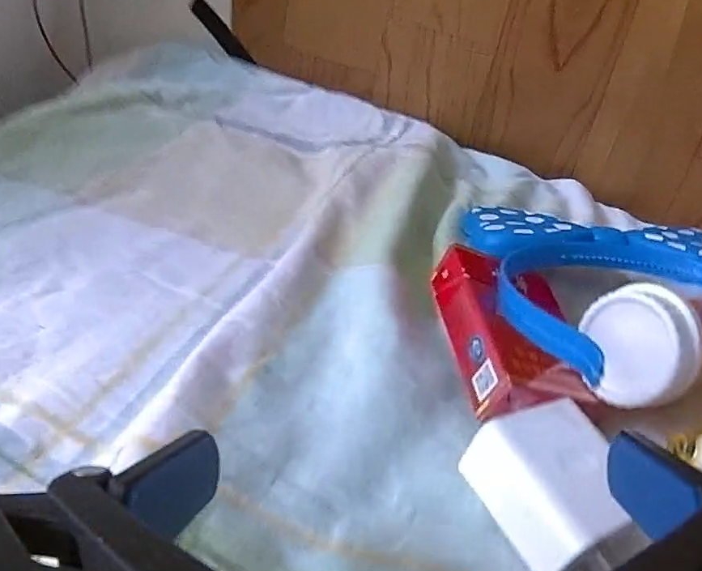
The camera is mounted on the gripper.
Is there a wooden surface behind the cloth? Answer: Yes, there is.
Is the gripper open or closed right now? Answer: It's open.
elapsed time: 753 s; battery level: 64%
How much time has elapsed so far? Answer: 753 seconds have elapsed.
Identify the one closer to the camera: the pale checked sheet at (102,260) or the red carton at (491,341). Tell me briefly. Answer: It looks like the red carton is nearer.
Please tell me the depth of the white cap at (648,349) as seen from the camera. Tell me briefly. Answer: Close to 20.5 centimetres.
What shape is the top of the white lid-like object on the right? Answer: Round.
